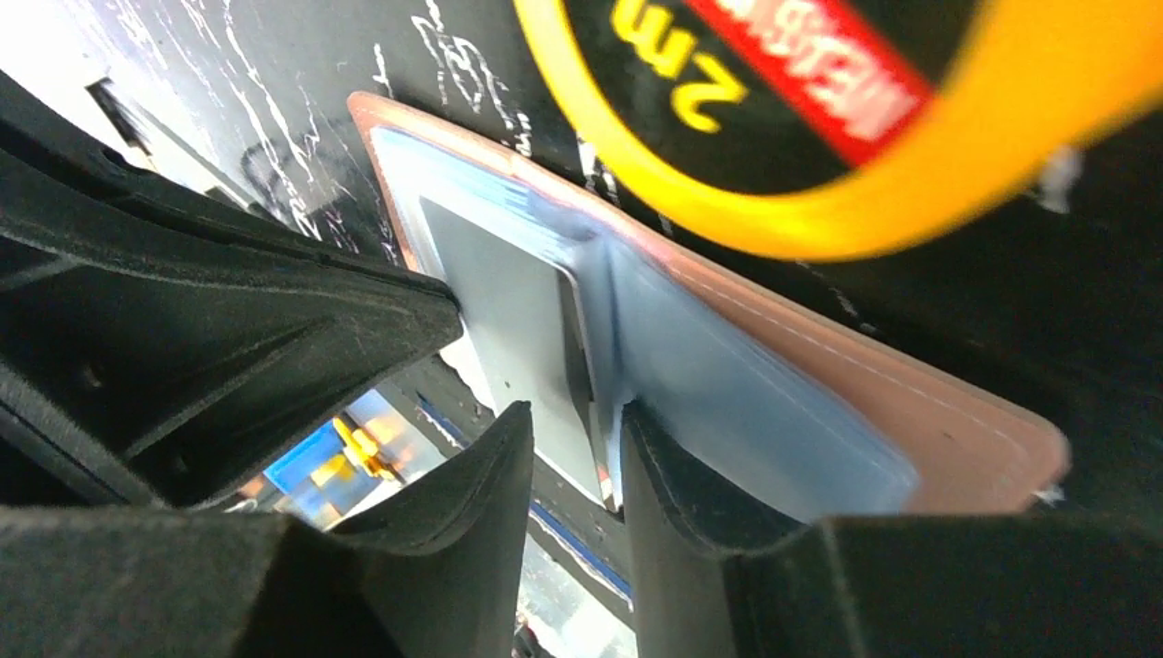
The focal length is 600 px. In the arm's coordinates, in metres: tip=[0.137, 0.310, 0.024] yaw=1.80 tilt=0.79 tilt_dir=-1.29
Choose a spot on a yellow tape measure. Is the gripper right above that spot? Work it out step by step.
Yellow tape measure: pixel (1055, 76)
Going straight down, the gripper lands at: (578, 408)
Gap right in the image ≈ 0.051 m
Gap up in the image ≈ 0.110 m
Image right, in the arm's axes = (cos(yaw), sin(yaw)) = (cos(1.80), sin(1.80)) = (-0.227, 0.974)
Image up, in the arm's axes = (-sin(yaw), cos(yaw)) = (-0.974, -0.227)
Move = gap right × image right + gap up × image up = 0.051 × (-0.227, 0.974) + 0.110 × (-0.974, -0.227) = (-0.119, 0.025) m
Goal = tip + move = (0.137, 0.310) + (-0.119, 0.025) = (0.018, 0.335) m
Length of the move = √((-0.119)² + 0.025²) = 0.122 m
Lined up (within 0.02 m)? 0.122 ≥ 0.02, so no
